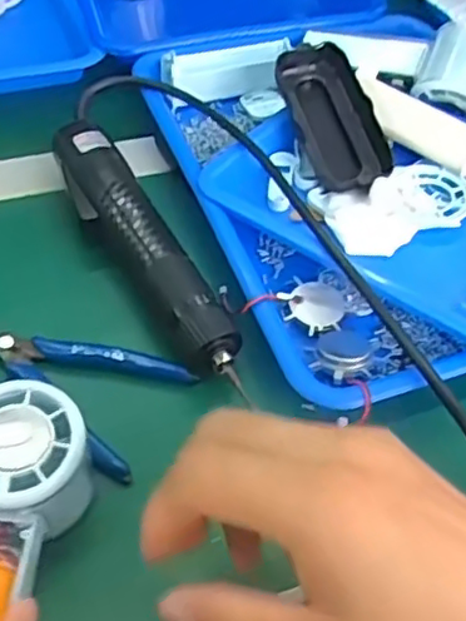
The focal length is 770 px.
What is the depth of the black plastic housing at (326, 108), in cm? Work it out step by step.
Endpoints: (301, 44), (361, 189)
Physical span: about 10.7 cm
Apparent span = sqrt((361 - 301)^2 + (189 - 44)^2) = 157 px
Depth = focal length * physical span / apparent span = 770 * 10.7 / 157 = 52.5 cm
